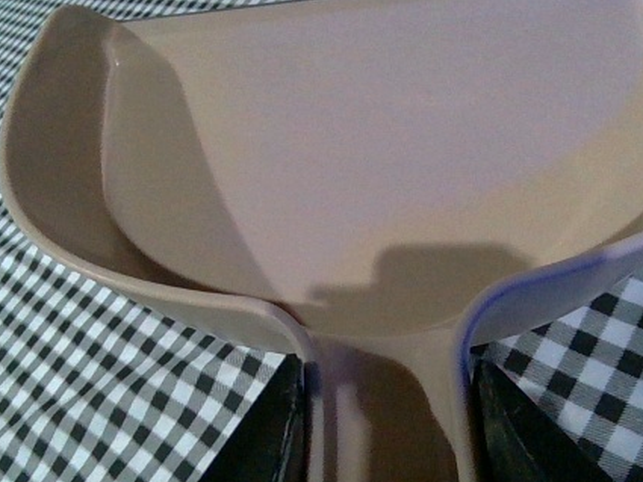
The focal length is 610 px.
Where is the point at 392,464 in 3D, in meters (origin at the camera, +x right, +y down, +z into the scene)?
(0.011, 0.035, 0.094)

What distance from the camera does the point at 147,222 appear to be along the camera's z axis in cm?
18.8

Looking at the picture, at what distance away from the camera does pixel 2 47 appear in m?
0.761

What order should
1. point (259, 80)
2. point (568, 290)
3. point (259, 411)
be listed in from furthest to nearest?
point (259, 80)
point (568, 290)
point (259, 411)

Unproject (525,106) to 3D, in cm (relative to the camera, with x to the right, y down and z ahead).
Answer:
(6.1, -4.0, 17.8)

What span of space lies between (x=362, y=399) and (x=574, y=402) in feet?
0.624

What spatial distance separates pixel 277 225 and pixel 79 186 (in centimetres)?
6.3

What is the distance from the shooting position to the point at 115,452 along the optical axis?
339mm

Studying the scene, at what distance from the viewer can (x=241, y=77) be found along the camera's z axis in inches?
8.09

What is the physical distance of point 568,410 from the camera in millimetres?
254

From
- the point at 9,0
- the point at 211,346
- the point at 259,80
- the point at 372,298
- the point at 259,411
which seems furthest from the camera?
the point at 9,0

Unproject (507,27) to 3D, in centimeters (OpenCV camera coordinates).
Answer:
(5.8, -6.6, 18.6)

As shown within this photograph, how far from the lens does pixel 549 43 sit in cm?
18.2

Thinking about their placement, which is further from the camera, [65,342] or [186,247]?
[65,342]

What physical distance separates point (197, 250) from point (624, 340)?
0.626 ft

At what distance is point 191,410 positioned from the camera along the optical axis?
33.3cm

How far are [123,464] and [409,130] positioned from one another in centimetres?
25.5

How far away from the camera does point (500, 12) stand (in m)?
0.187

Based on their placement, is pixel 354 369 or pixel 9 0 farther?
pixel 9 0

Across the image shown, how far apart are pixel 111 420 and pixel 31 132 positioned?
224 millimetres

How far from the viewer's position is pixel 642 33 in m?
0.178

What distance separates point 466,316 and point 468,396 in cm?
1.3

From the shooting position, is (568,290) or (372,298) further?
(372,298)
